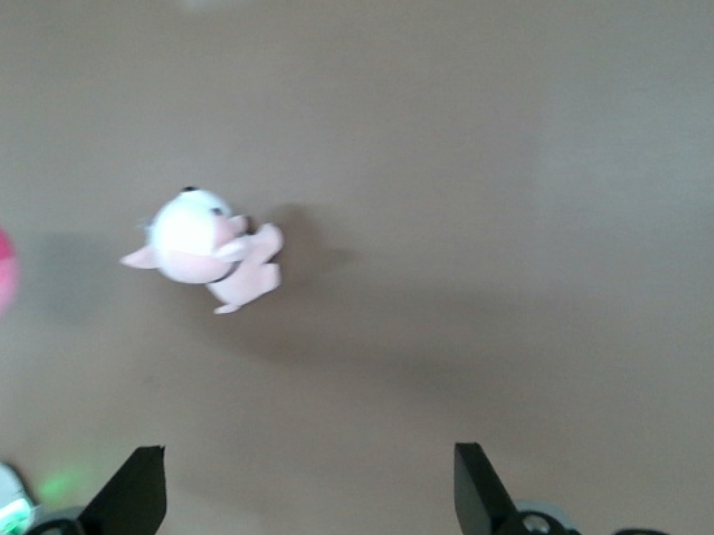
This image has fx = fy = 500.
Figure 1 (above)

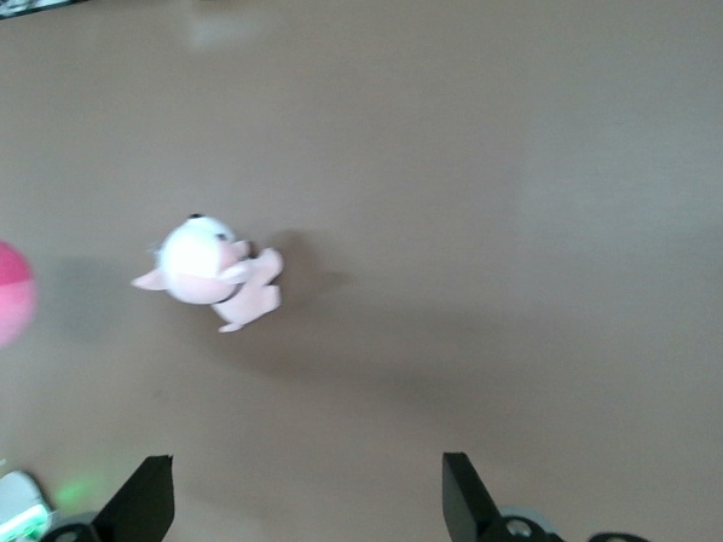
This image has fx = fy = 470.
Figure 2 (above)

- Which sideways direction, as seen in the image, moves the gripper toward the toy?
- Left.
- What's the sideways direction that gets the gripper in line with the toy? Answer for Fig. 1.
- Left.
